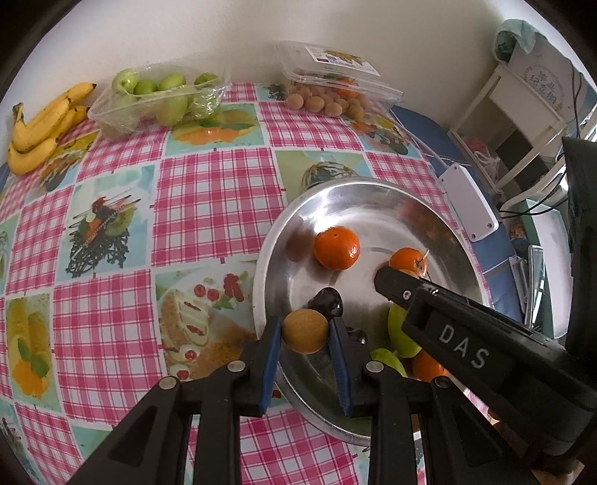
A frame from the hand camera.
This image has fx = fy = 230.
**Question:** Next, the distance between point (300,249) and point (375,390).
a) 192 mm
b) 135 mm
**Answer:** b

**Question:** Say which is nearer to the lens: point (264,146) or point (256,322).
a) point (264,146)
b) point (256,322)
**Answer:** b

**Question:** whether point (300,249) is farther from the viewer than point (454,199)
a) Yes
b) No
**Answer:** b

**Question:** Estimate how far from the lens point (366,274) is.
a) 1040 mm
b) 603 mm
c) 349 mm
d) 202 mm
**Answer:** d

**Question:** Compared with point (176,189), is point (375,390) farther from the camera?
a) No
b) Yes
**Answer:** a

